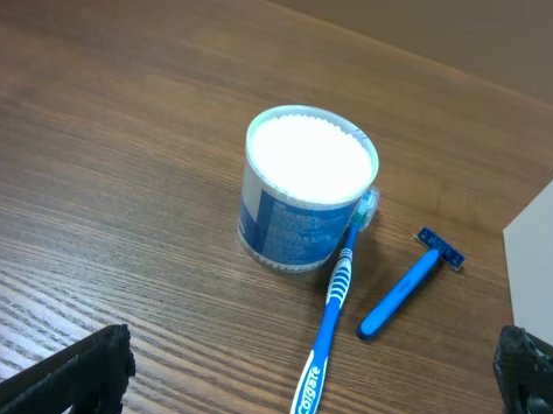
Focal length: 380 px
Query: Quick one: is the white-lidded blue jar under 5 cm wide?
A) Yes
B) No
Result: B
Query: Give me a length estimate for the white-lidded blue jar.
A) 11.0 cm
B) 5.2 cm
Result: A
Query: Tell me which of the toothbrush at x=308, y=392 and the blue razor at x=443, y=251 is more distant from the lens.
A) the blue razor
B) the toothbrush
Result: A
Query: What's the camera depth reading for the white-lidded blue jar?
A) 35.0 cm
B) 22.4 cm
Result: B
